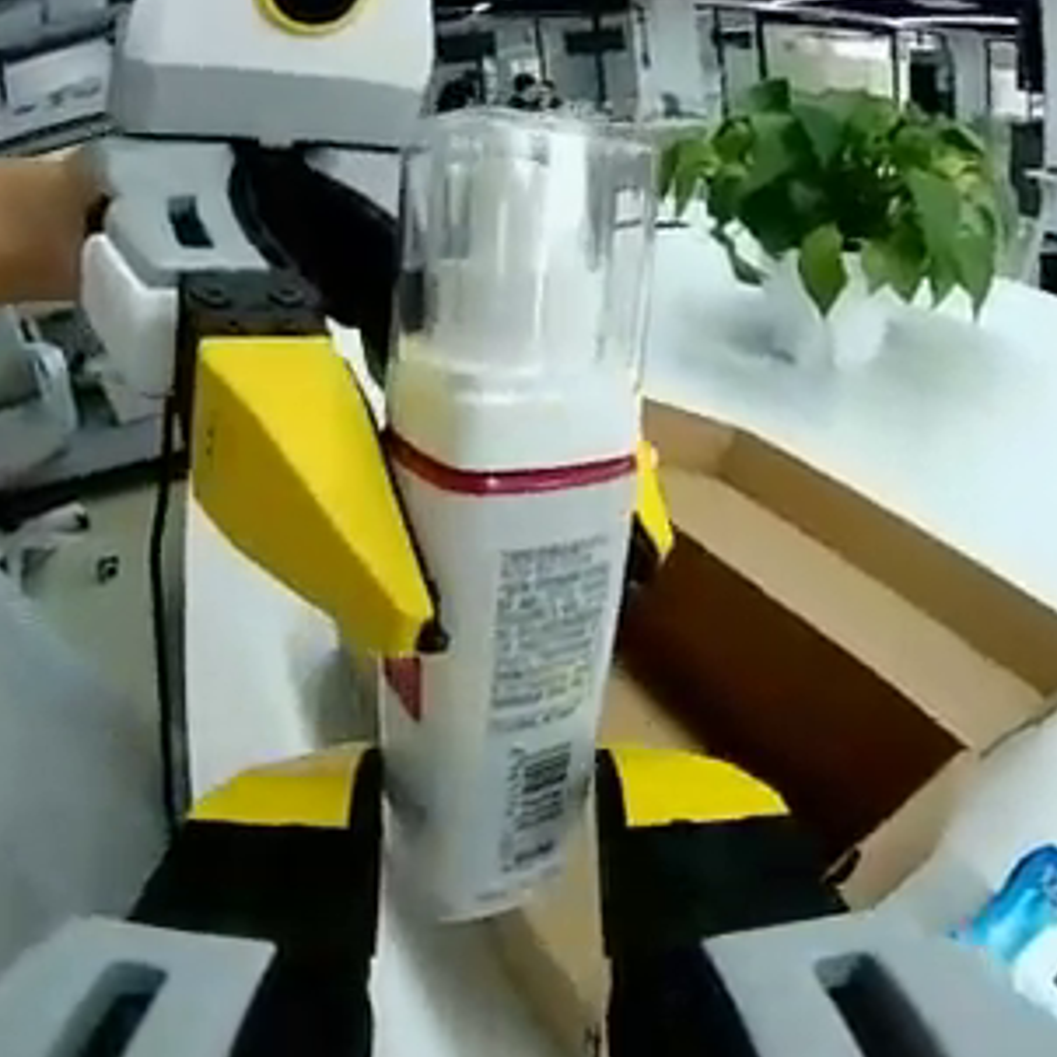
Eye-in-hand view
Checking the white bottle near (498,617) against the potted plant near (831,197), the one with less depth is the white bottle.
